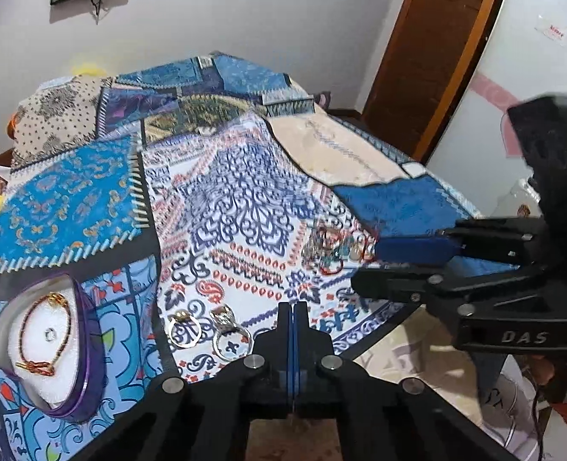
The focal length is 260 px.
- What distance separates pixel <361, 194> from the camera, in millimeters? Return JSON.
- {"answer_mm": 245}
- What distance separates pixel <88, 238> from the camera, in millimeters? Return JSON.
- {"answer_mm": 199}
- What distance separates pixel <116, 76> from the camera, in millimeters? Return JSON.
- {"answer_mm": 496}
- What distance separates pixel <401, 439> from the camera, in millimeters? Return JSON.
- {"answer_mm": 44}
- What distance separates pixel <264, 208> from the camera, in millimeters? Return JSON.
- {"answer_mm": 196}
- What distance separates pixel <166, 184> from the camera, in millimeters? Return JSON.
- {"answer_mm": 259}
